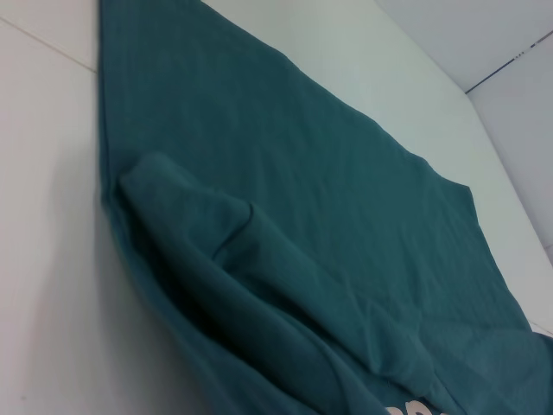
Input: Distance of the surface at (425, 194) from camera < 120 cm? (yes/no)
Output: Yes
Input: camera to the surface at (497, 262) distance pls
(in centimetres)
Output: The surface at (497, 262) sits about 63.2 cm away.
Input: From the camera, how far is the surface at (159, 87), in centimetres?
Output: Maybe 31.8 cm.
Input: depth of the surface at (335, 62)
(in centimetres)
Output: About 58.7 cm from the camera.
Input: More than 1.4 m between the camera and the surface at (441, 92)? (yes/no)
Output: No
